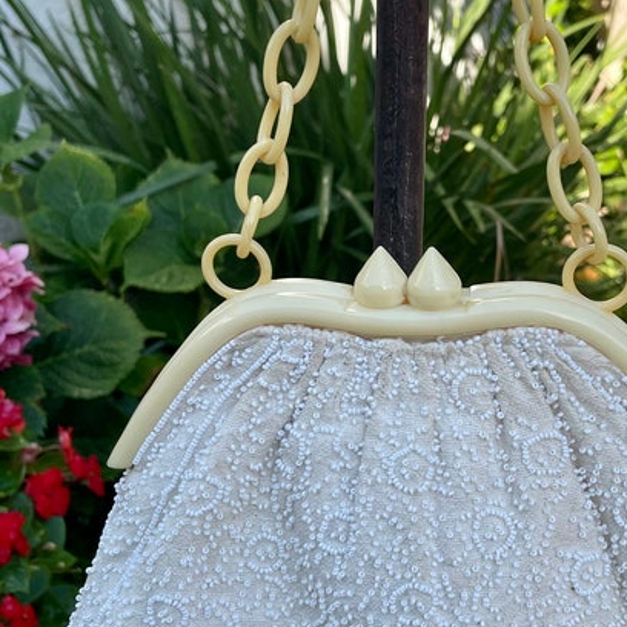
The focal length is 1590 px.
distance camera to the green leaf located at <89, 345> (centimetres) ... 88.3
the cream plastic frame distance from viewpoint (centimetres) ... 52.0
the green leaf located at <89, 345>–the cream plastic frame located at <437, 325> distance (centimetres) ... 41.2
